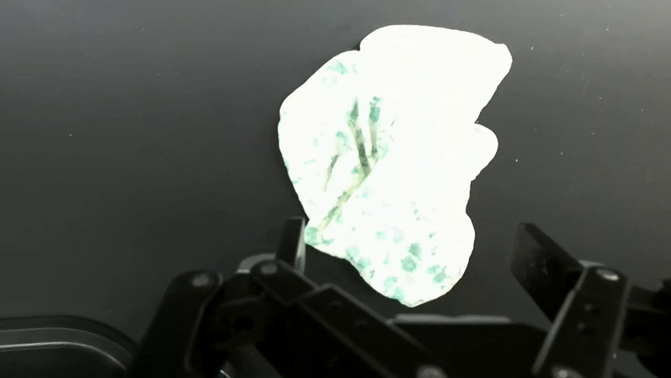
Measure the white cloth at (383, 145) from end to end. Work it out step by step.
True span ≈ 18.7 cm
Endpoints: (354, 266), (414, 25)
Span in the image = √((414 - 354)² + (266 - 25)²) = 248 px
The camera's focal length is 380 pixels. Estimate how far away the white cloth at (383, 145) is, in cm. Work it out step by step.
Distance = focal length · true span / span in the image = 380 · 18.7 / 248 = 28.7 cm
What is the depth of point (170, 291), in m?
0.10
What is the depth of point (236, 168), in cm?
29.8
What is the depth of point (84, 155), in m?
0.28
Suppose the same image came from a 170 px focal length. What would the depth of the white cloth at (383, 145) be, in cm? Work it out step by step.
Distance = focal length · true span / span in the image = 170 · 18.7 / 248 = 12.8 cm
